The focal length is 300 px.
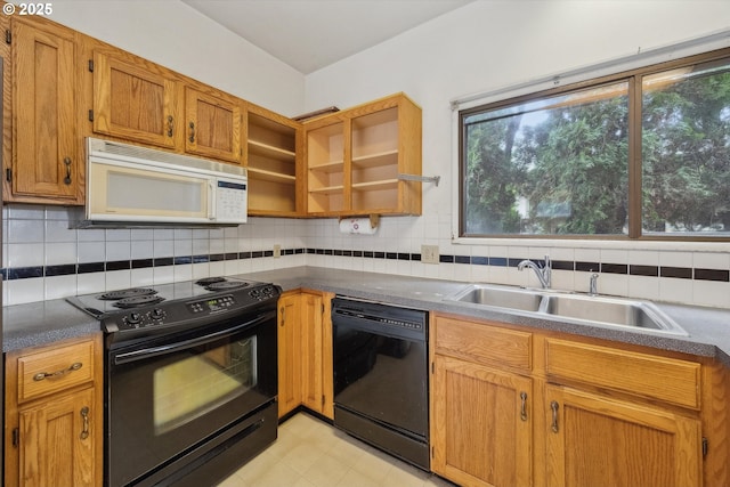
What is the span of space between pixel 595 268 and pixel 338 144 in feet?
6.64

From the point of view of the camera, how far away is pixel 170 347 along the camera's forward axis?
134 cm

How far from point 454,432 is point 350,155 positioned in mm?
1792

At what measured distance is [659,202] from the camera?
5.05ft

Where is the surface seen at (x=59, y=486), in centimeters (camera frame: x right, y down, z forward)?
(-111, 88, 111)

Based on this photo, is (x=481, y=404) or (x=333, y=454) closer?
(x=481, y=404)

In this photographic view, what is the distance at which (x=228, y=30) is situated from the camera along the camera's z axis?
225 cm

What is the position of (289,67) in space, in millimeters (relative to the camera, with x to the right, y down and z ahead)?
(-678, -1571, 2725)

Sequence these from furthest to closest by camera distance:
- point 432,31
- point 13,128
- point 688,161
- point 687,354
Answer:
point 432,31 → point 688,161 → point 13,128 → point 687,354

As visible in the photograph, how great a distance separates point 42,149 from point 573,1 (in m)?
2.69

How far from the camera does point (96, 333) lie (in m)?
1.18

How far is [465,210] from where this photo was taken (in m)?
2.10

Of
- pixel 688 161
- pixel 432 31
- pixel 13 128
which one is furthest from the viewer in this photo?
pixel 432 31

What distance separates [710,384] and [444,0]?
2332 millimetres

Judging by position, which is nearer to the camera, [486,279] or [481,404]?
[481,404]

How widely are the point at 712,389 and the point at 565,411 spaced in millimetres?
443

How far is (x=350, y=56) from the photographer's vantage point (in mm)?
2566

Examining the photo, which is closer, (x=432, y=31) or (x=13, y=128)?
(x=13, y=128)

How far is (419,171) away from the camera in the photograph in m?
2.19

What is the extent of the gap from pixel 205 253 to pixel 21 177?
992mm

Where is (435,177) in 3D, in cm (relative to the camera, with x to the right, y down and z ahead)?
(49, -46, 214)

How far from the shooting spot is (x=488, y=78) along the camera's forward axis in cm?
194

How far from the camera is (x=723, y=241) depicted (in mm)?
1388
